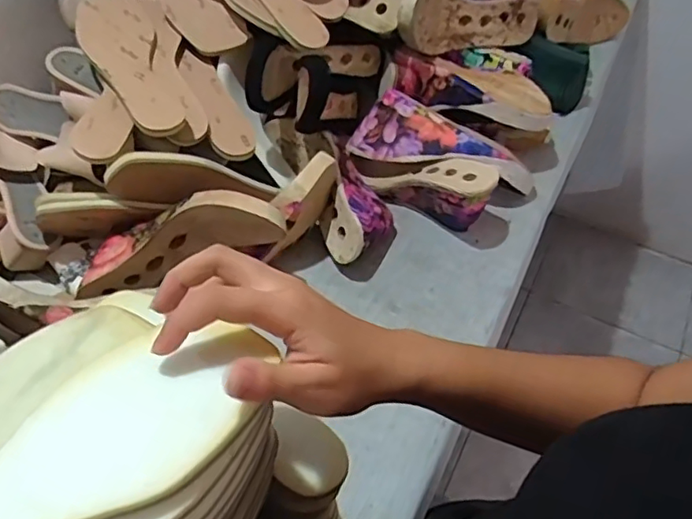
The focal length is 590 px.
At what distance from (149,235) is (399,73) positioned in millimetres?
413

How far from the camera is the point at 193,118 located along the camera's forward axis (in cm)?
66.9

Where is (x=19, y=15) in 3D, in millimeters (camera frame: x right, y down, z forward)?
(-426, -318, 788)

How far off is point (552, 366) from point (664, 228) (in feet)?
5.140

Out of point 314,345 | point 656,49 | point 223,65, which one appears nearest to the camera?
point 314,345

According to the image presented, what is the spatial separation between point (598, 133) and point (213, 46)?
107.4cm

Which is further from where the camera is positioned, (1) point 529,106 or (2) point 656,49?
(2) point 656,49

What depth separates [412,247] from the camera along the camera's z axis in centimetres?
75.4

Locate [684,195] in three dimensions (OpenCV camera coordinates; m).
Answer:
(0.948, -0.178, 1.657)

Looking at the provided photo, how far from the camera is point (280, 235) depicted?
0.633m

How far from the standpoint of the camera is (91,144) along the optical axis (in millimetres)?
620

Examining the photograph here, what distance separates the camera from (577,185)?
1.530m

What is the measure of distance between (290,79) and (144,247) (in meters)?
0.294

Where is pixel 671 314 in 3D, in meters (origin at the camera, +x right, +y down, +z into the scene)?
(0.880, 0.150, 1.593)

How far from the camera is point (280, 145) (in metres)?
0.815

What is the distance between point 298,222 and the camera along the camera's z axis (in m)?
0.687

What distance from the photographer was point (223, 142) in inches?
26.78

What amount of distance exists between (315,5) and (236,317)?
57.6 centimetres

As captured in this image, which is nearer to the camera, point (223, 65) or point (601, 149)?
point (223, 65)

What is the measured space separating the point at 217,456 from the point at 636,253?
170.5 cm

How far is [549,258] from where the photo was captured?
1694mm

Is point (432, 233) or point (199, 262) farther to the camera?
point (432, 233)

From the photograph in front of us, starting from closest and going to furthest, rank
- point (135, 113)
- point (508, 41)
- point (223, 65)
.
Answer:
point (135, 113) → point (223, 65) → point (508, 41)
